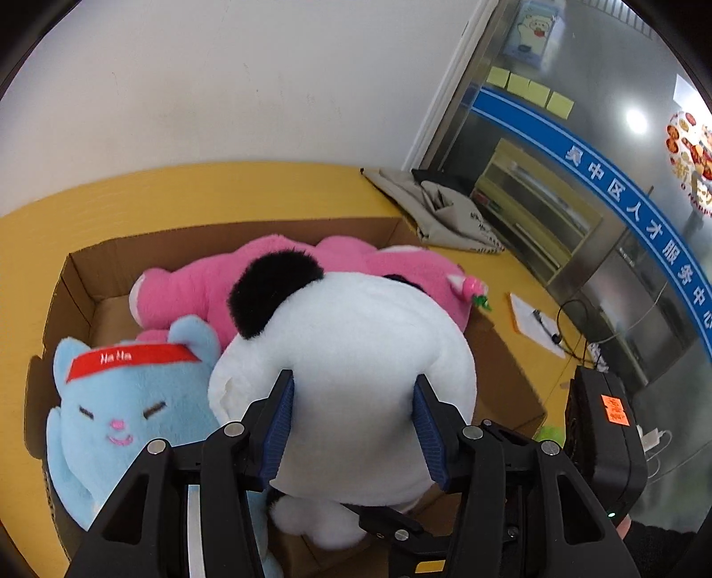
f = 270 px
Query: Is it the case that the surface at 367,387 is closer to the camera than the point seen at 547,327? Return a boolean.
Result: True
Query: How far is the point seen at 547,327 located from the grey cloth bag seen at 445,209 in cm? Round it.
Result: 37 cm
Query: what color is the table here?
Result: yellow
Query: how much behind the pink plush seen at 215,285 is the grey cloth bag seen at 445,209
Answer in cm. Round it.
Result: 36 cm
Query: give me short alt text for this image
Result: A robot gripper holds a white and black plush over a cardboard box of soft toys.
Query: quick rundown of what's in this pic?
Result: A black gripper is closed around a white plush with a black ear, above an open box that also has pink and light blue plush toys, with a grey cloth and a glass panel behind.
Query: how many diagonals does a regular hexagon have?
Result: A hexagon has 9 diagonals.
